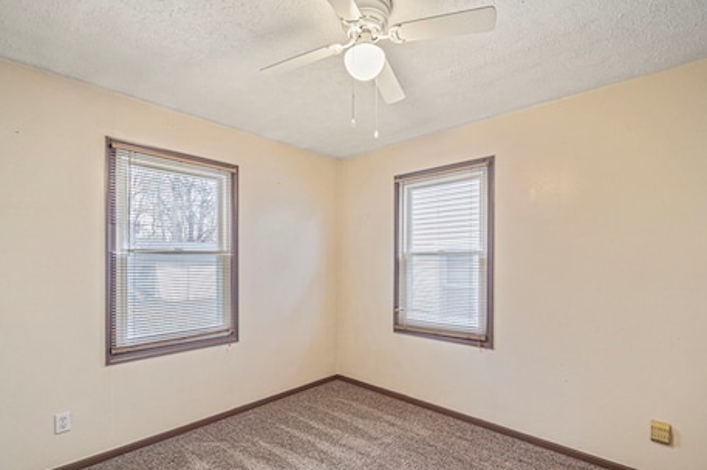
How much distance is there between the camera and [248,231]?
10.7 ft

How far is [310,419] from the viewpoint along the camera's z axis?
2939 mm

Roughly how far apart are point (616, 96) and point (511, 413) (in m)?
2.29

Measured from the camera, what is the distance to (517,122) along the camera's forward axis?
2878 mm

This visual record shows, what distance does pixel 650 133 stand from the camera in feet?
7.59

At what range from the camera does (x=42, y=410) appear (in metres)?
2.08

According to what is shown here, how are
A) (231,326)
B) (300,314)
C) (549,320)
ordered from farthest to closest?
(300,314) > (231,326) > (549,320)

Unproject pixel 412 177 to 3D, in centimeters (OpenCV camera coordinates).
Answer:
(54, -51, 348)

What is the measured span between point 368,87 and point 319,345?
8.37 ft

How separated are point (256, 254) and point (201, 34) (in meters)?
1.82

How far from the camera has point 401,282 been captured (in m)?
3.53

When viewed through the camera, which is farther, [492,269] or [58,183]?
[492,269]

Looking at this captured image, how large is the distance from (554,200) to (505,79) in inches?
35.4

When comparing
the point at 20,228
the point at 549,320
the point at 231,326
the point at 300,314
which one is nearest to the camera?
the point at 20,228

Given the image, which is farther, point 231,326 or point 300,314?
point 300,314

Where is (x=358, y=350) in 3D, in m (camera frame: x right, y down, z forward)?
(0.04, 1.23, 3.81)

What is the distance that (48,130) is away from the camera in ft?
7.38

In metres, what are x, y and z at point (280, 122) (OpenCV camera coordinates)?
(-0.60, -0.90, 3.10)

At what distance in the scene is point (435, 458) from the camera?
7.86 ft

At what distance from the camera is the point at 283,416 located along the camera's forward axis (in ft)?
9.80

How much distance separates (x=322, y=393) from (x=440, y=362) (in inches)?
48.0

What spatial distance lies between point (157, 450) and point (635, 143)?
3.71m

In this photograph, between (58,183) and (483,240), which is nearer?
(58,183)
